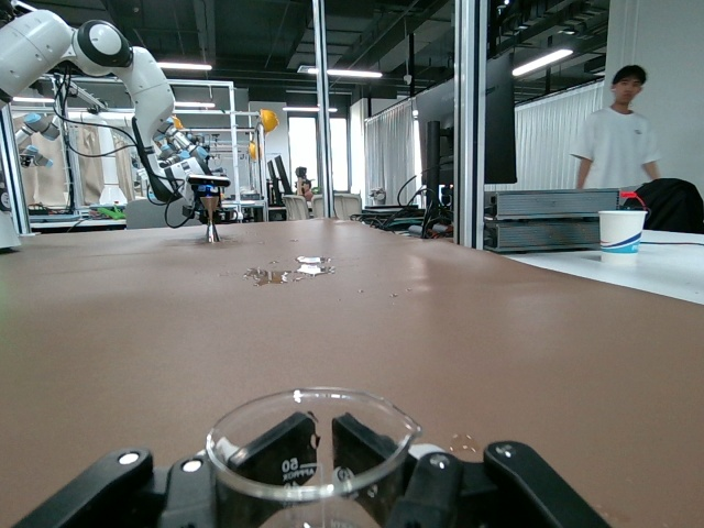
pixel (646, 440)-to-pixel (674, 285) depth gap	33.4 centimetres.
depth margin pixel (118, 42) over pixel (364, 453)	93.2 centimetres.
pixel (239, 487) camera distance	9.5 centimetres.
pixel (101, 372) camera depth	29.6 centimetres.
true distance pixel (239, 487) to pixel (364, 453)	3.8 centimetres.
